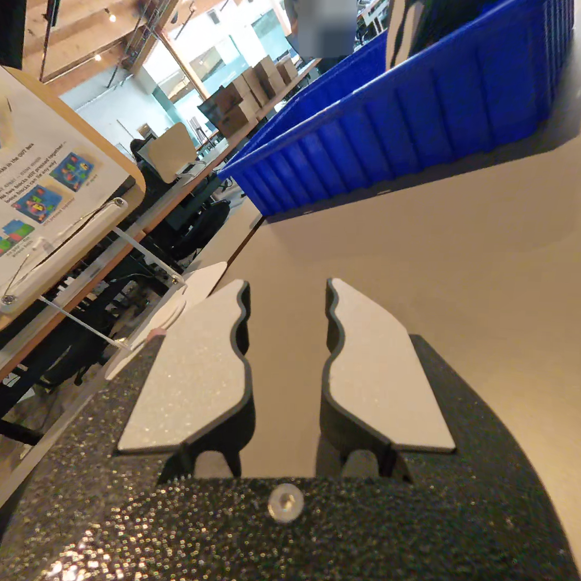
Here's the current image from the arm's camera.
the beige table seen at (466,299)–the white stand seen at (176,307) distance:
39.2 centimeters
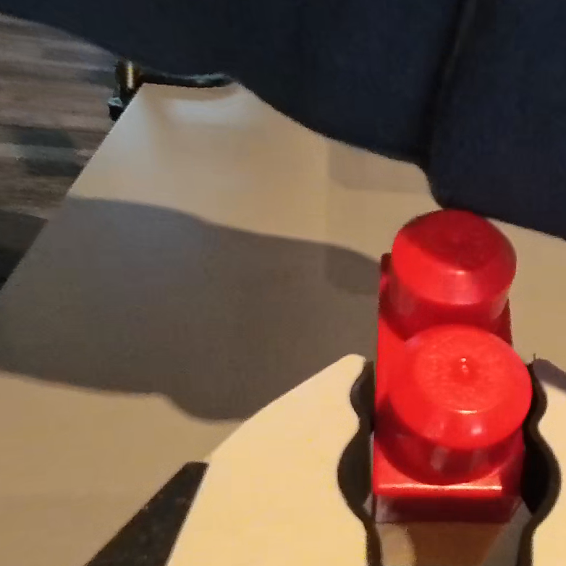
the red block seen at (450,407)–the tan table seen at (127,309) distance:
23.4 centimeters
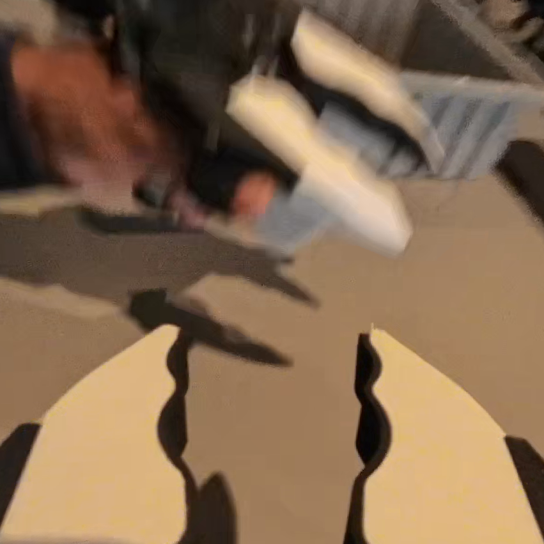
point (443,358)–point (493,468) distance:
30.1 centimeters
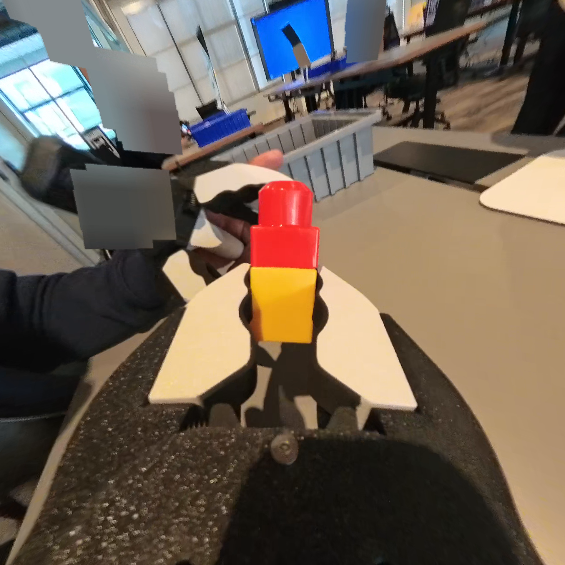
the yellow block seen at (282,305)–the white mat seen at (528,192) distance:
35.9 centimeters
